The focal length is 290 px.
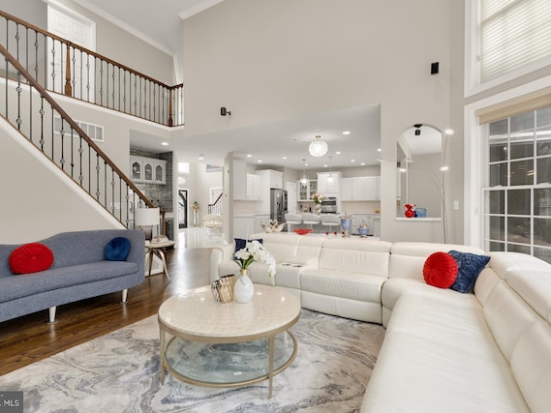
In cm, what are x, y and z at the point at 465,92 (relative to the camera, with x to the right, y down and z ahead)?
(235, -142, 368)

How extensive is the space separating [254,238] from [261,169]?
20.1 feet

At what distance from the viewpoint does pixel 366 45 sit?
4396 millimetres

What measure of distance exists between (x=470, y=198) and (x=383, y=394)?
130 inches

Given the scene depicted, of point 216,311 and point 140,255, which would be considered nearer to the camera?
point 216,311

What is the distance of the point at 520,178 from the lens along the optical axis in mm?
3248

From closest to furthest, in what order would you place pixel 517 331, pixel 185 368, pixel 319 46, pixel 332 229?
1. pixel 517 331
2. pixel 185 368
3. pixel 319 46
4. pixel 332 229

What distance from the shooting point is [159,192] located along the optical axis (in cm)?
827

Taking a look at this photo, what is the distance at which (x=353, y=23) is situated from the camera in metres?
4.48

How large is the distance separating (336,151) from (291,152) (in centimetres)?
120

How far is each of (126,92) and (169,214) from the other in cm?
334

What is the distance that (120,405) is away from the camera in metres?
1.70

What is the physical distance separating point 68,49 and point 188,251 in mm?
4696

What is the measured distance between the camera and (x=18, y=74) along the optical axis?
12.8 ft

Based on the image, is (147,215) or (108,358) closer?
(108,358)

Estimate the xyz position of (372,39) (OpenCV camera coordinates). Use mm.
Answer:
(1428, -2487, 4351)

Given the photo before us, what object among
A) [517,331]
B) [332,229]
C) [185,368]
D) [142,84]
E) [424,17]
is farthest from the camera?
[332,229]

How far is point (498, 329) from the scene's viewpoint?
169 cm

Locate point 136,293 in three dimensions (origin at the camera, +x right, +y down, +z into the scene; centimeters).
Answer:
(-192, 120, 392)

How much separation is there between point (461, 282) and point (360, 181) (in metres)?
7.77

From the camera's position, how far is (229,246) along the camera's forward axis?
13.3 ft

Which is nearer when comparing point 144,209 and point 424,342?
point 424,342

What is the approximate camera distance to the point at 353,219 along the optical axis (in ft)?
32.1
